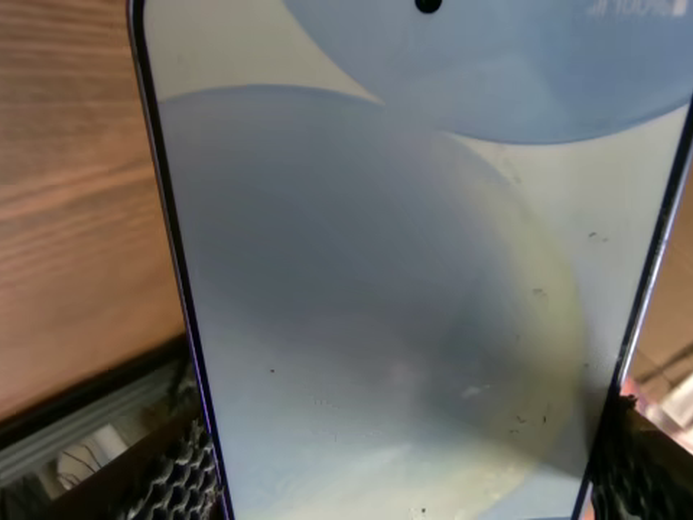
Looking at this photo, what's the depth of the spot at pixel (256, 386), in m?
0.087 metres
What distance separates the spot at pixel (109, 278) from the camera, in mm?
275 millimetres
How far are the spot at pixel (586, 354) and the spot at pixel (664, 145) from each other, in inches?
1.4 inches
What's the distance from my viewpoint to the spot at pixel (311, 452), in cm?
9.2 centimetres
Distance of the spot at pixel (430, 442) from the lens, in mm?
90 millimetres
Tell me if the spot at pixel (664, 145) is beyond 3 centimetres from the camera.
Yep
